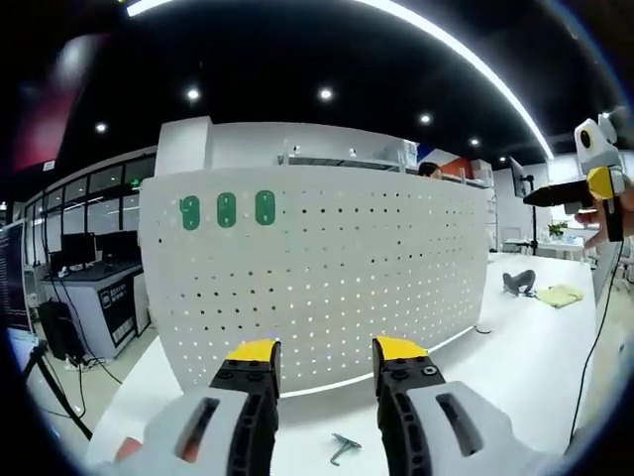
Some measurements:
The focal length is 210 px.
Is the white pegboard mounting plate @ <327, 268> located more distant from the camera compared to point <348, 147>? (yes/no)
no
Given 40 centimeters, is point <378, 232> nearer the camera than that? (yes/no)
yes
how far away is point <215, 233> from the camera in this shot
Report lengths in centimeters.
24.6 centimeters
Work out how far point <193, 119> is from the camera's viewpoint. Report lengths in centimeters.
197.3 centimeters
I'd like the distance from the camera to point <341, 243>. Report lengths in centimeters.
29.7 centimeters
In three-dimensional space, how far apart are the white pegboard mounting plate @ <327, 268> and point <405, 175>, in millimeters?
205 millimeters
